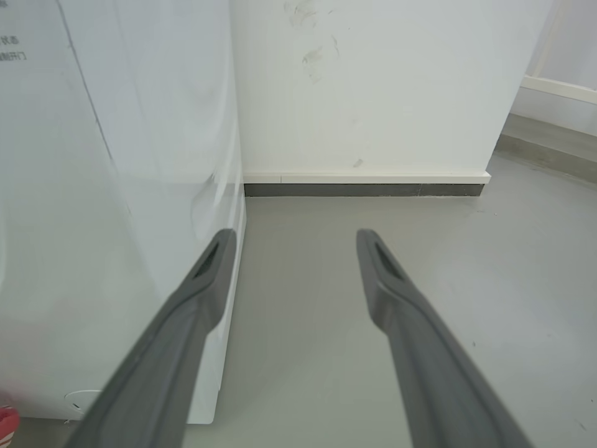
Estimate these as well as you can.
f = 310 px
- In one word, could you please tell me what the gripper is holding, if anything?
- Nothing
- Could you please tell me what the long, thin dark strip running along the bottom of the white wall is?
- It appears to be a dark baseboard.
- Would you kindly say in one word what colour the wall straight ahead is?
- White
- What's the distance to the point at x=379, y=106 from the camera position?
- 73.8 cm
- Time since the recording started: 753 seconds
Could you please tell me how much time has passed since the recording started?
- 753 seconds have passed since the recording started.
